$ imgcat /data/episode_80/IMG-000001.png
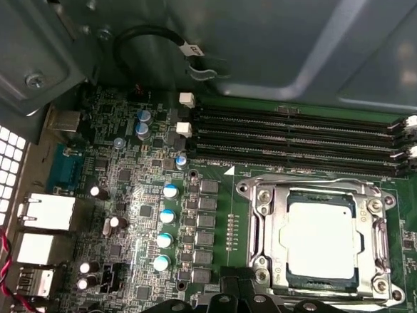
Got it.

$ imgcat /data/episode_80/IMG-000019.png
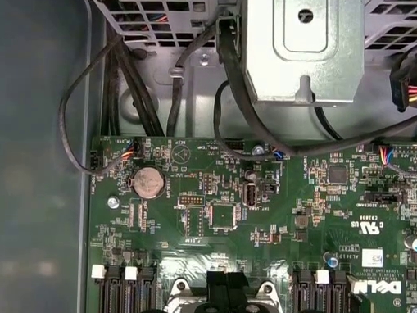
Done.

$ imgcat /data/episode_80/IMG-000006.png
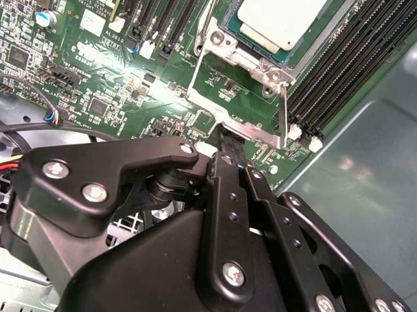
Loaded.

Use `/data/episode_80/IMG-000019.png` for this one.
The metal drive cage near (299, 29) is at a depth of 132 millimetres.
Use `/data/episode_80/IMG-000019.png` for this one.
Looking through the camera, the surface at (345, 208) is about 211 millimetres away.
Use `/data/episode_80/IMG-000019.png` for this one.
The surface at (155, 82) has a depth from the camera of 233 millimetres.
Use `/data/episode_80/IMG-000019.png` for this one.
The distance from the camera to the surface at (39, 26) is 150 millimetres.
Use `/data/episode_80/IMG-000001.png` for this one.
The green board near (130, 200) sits 174 millimetres from the camera.
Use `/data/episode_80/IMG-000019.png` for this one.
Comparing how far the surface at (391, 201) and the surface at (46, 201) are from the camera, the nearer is the surface at (46, 201).
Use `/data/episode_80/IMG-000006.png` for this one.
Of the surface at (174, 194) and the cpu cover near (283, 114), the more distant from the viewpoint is the cpu cover near (283, 114).
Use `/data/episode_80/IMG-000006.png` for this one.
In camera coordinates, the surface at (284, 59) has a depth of 177 millimetres.
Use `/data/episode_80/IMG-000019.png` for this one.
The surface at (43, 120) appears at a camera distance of 158 millimetres.
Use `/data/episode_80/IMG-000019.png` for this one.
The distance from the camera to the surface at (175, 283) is 211 millimetres.
